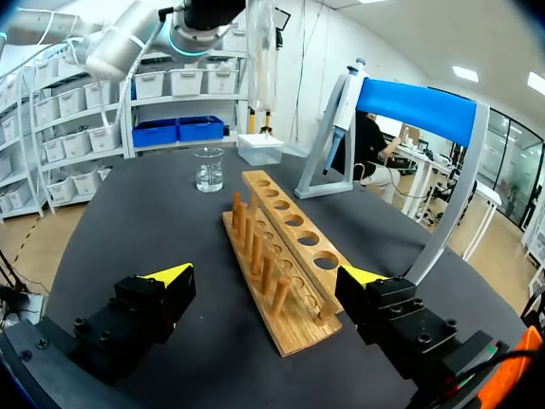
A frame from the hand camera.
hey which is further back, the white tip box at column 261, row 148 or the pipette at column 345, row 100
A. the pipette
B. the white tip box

B

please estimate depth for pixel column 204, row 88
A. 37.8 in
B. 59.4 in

B

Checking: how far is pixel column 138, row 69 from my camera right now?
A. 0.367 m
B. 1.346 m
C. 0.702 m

B

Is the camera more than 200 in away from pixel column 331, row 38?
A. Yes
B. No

B

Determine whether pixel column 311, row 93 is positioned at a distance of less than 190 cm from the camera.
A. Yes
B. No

B

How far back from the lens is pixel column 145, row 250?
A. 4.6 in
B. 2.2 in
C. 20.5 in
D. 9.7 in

D

